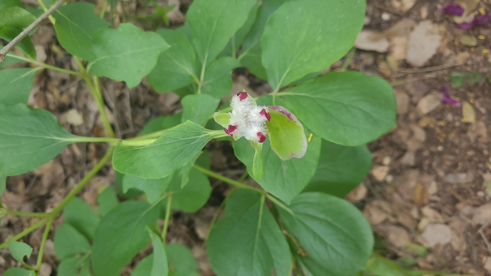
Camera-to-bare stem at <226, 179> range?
40.9 centimeters
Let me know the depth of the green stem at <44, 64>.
35.9 centimeters
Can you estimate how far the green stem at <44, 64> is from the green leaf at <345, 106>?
25.9 centimeters
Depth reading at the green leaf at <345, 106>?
32.8 centimeters
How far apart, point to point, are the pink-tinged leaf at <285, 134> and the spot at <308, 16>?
10.1 centimeters
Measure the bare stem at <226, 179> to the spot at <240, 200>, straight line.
2.5 centimeters
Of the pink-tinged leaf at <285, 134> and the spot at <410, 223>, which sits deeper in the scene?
The spot at <410, 223>
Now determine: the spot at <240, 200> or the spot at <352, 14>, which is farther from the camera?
The spot at <240, 200>
